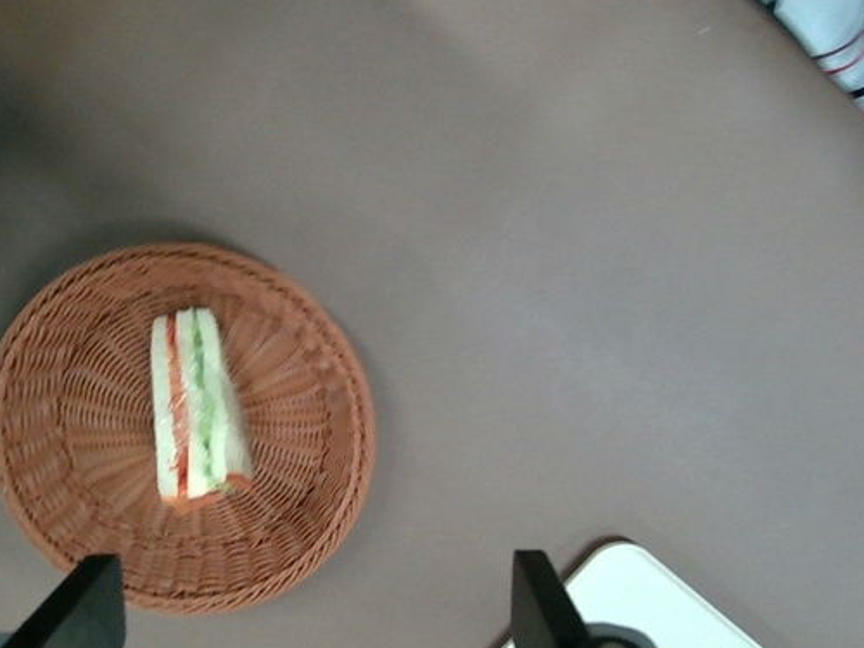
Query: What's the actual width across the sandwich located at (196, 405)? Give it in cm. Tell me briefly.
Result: Width-wise, the sandwich located at (196, 405) comes in at 5.6 cm.
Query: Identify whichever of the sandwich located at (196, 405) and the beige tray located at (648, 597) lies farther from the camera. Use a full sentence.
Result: Between the sandwich located at (196, 405) and the beige tray located at (648, 597), the object deeper in the scene is the beige tray.
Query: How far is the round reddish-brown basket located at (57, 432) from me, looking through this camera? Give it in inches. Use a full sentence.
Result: Looking through the camera, the round reddish-brown basket located at (57, 432) is about 21.2 in away.
